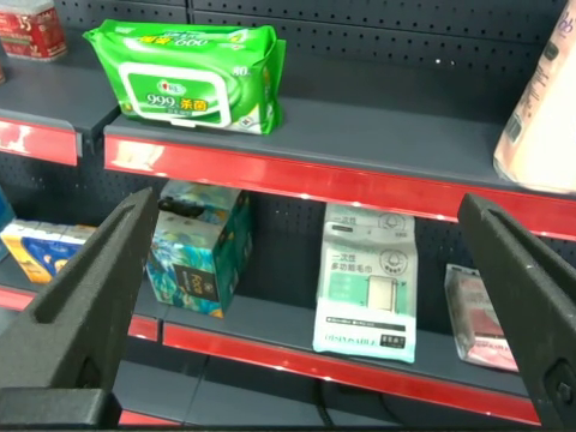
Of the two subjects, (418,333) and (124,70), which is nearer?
(124,70)

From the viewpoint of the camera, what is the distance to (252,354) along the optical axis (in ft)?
2.137

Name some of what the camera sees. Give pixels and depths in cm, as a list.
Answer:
- green wipes pack [186,71]: 37.8 cm

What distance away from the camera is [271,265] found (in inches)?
30.58

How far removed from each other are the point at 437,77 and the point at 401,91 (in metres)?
0.076

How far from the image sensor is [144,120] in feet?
1.448

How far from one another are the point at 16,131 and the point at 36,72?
127 millimetres

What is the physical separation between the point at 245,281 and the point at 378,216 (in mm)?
276

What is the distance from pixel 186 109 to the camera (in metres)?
0.410

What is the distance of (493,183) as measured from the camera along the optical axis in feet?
1.314

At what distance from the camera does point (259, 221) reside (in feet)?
2.746

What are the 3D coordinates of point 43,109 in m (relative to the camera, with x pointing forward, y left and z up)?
(0.437, 0.273, 0.119)

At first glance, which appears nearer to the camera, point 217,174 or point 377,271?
point 217,174

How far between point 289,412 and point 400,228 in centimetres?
50.2

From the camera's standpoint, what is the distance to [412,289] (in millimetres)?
667

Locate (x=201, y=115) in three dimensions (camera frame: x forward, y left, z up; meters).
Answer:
(0.414, 0.091, 0.105)

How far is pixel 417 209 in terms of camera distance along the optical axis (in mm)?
406

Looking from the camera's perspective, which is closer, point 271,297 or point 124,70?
point 124,70
